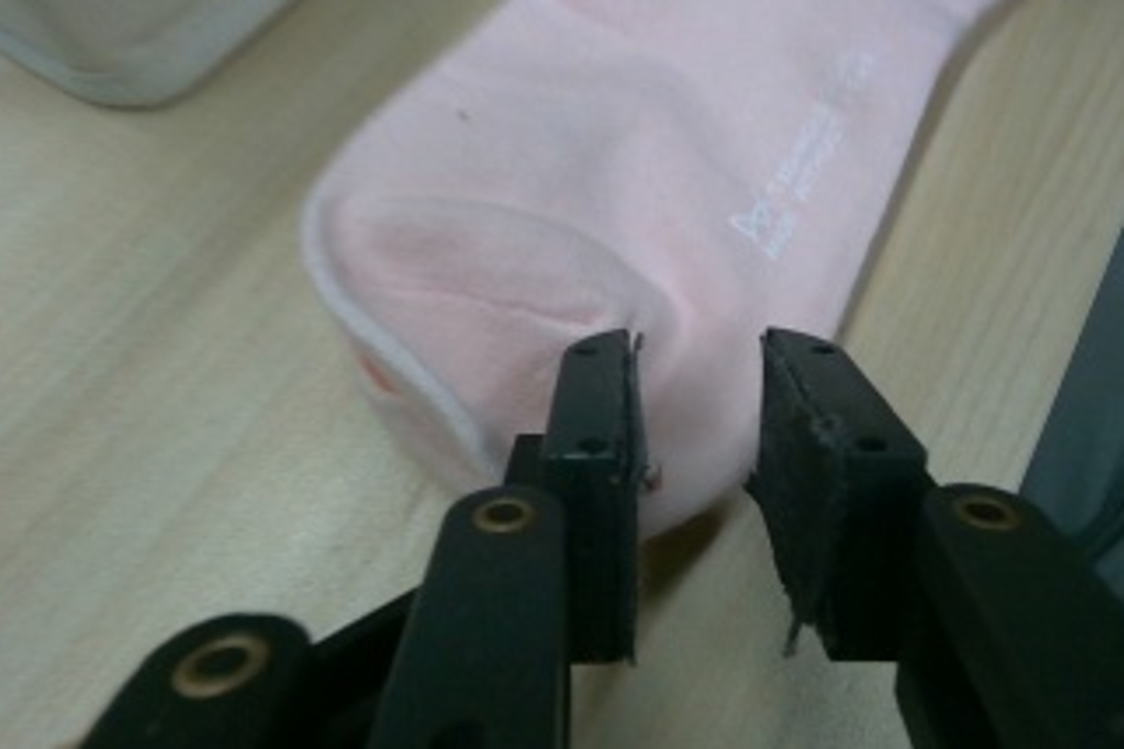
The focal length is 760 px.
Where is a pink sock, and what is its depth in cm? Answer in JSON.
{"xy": [625, 173], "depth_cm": 12.1}
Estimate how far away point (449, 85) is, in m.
0.14
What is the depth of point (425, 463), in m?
0.11
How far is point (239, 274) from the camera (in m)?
0.13
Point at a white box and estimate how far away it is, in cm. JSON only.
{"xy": [120, 1], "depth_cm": 11.9}
